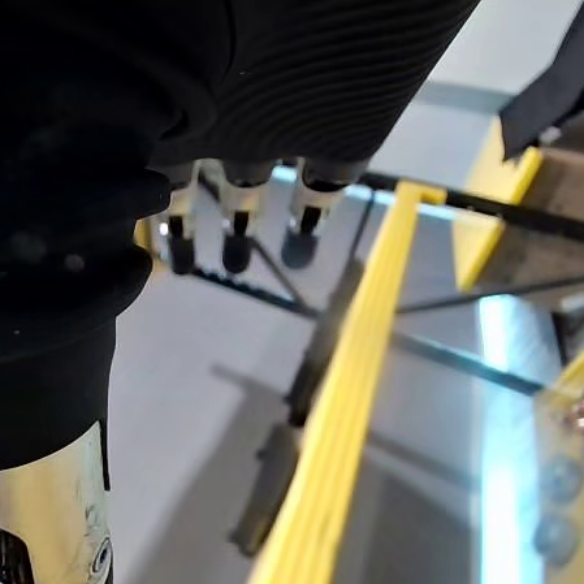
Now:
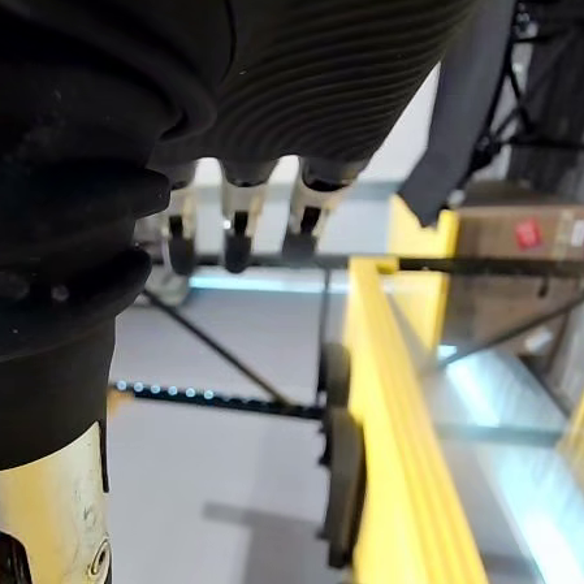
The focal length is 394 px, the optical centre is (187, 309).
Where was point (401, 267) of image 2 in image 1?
[447, 201]
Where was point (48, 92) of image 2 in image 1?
on the gripper
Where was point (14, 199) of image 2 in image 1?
on the gripper
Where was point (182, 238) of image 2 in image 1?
on the gripper
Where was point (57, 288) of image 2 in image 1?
on the gripper
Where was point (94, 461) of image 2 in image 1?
on the gripper
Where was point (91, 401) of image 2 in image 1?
on the gripper
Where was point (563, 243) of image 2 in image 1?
out of view
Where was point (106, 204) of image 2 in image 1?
on the gripper
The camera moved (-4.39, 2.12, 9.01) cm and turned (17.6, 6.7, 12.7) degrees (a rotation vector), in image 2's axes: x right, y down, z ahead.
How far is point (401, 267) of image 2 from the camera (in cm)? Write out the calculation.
Same point in image 1: (447, 201)
Lens distortion: small
Without the rotation = (447, 201) rotated by (-17.6, -6.7, -12.7) degrees = (361, 283)
Shift in x = 361 - 401 = -40 px
Pixels from centre = 361 - 187 = 174 px
Depth = (focal length × move right - pixels from centre × move ahead) / shift = (394 × (-4.39) - 174 × 9.01) / (-40) = (-1729.66 - 1567.74) / (-40) = -3297.4 / (-40) = 82.4 cm
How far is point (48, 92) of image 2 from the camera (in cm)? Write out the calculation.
Same point in image 1: it moves with the camera, so can't triangulate
Depth ≈ 4.8 cm
